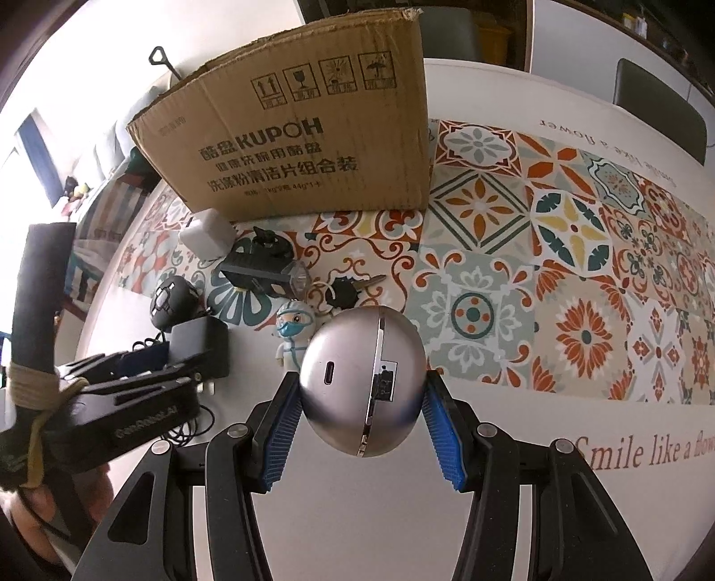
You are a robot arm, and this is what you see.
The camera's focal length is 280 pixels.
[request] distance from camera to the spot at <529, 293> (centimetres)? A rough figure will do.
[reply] 17 centimetres.
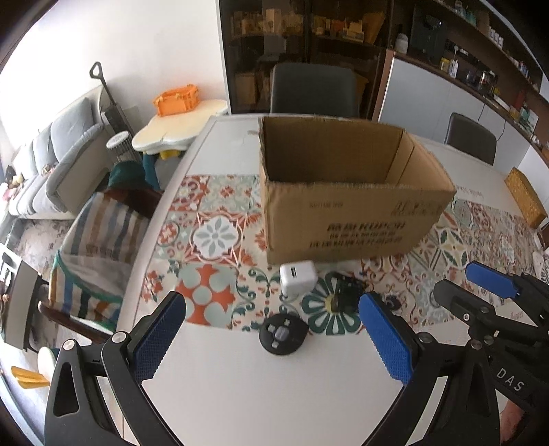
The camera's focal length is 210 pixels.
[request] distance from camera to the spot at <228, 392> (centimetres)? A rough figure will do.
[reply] 21 centimetres.
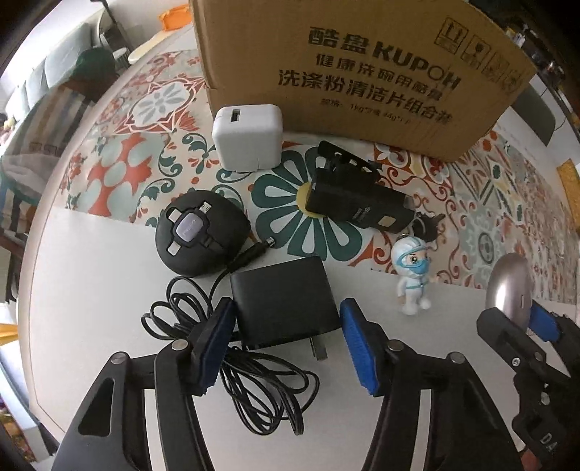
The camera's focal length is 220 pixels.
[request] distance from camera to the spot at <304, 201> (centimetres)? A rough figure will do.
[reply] 16 centimetres.
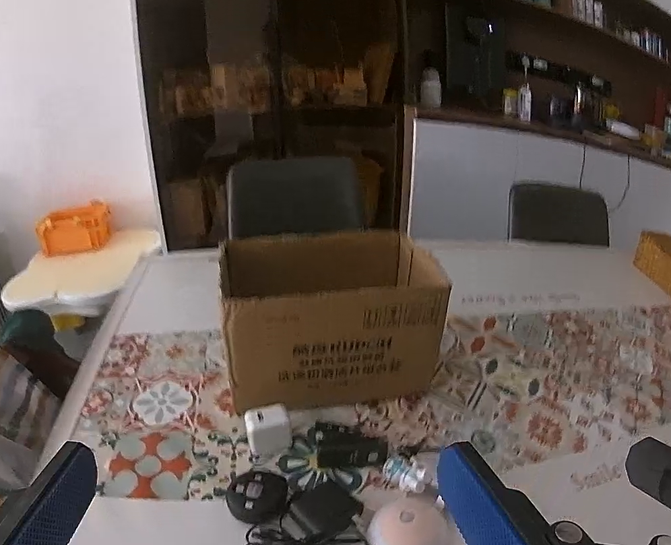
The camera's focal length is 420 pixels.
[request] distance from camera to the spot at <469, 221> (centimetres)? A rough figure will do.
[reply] 141 centimetres.
